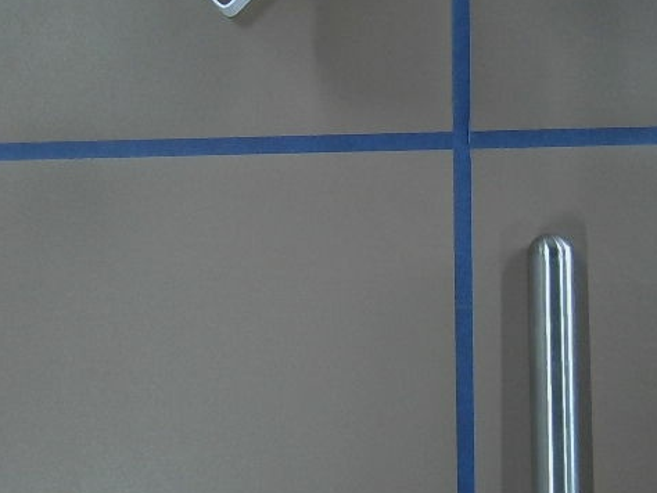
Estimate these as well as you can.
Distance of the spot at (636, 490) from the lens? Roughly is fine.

35 centimetres

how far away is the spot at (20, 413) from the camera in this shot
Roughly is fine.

38 centimetres

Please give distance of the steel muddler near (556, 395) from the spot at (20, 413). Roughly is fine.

31 centimetres

